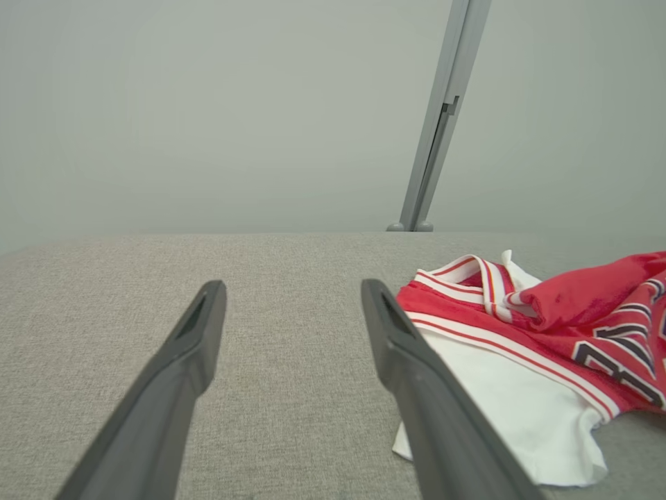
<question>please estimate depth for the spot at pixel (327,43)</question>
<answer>Estimated at 57.9 cm.</answer>
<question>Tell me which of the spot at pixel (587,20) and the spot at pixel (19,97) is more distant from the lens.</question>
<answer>The spot at pixel (587,20) is further away.</answer>
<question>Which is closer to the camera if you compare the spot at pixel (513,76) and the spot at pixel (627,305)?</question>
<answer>The spot at pixel (627,305) is closer to the camera.</answer>
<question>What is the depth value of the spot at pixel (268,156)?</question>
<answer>The depth is 65.4 cm.</answer>
